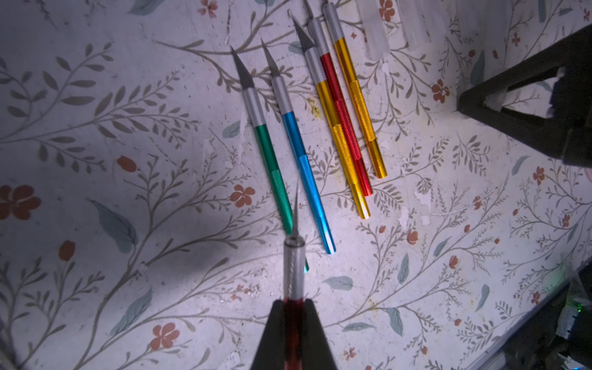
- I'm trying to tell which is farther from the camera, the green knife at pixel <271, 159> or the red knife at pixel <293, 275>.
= green knife
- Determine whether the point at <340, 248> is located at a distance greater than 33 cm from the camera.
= Nope.
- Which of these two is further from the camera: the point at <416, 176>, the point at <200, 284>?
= point at <416, 176>
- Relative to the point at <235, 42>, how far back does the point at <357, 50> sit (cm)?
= 2.8
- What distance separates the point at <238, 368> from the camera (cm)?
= 14.1
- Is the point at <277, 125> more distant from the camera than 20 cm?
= Nope.
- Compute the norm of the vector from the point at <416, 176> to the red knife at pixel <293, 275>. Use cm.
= 14.9
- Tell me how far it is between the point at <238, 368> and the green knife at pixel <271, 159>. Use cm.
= 12.7
